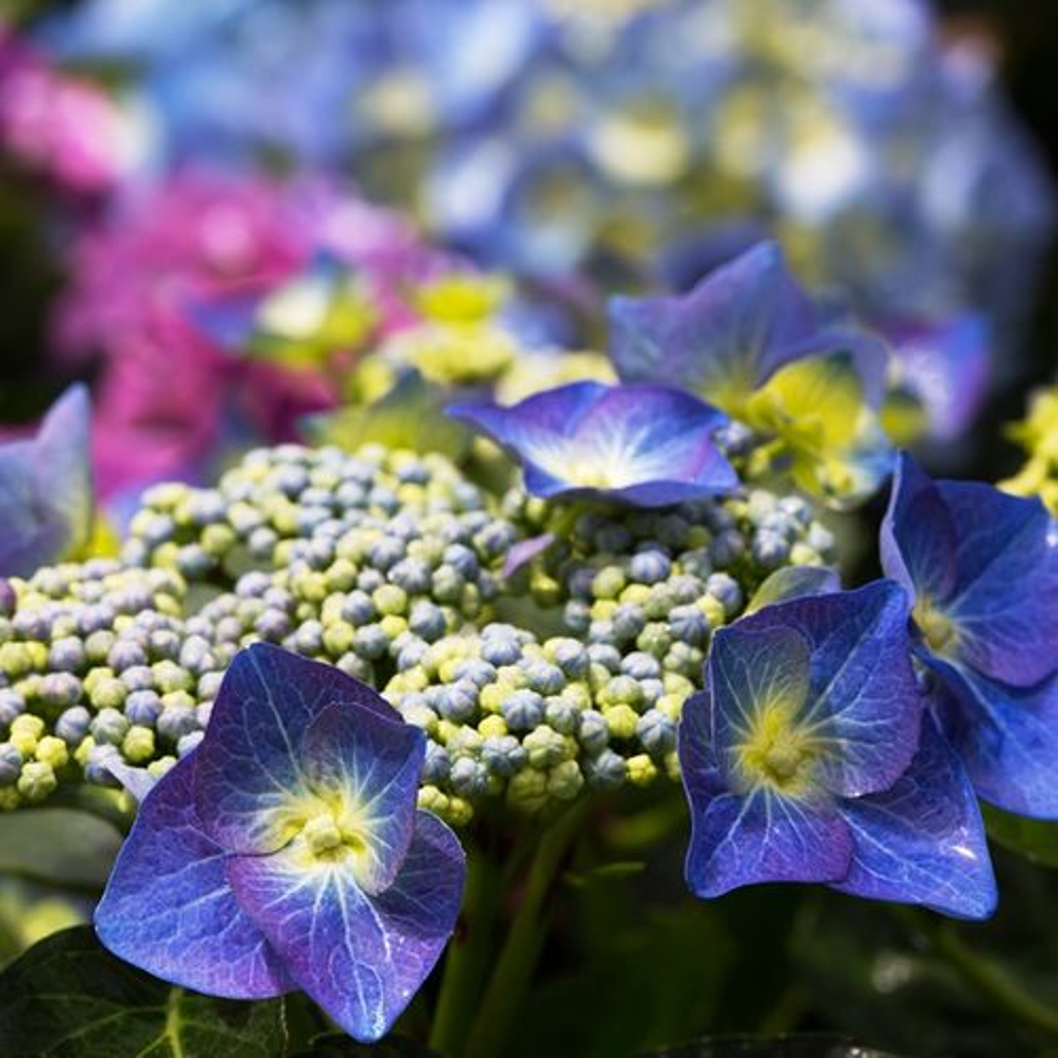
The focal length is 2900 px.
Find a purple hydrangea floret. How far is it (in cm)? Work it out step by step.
Pixel: (290, 851)
Edge pixels: (274, 995), (307, 661)
Size in the image = sqrt((307 - 274)^2 + (995 - 661)^2) = 336 px
Real size ≈ 3.4 cm
Distance from the camera = focal length * real size / size in the image = 2900 * 3.4 / 336 = 29.3 cm
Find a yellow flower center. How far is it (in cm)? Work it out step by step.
Pixel: (779, 752)
Edge pixels: (764, 703), (794, 796)
Size in the image = sqrt((794 - 764)^2 + (796 - 703)^2) = 98 px
Real size ≈ 1.0 cm
Distance from the camera = focal length * real size / size in the image = 2900 * 1.0 / 98 = 29.6 cm
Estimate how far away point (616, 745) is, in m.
0.303
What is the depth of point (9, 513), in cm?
34.1
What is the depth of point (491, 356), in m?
0.408
